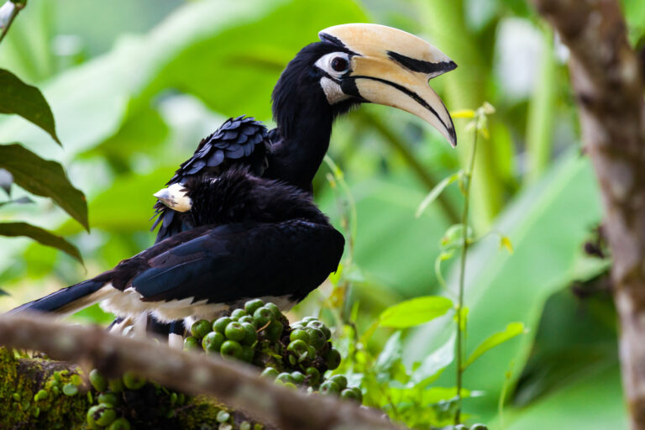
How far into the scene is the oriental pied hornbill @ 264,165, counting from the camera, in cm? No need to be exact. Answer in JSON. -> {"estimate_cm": 118}
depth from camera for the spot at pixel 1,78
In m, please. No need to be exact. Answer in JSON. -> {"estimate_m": 1.04}
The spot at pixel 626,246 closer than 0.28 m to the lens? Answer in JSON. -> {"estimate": false}
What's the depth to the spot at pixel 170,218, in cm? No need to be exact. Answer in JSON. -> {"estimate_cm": 115}
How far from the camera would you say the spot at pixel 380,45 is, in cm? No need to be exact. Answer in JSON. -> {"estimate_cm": 117}
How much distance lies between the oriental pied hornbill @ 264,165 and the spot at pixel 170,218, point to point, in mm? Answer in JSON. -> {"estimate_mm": 118}
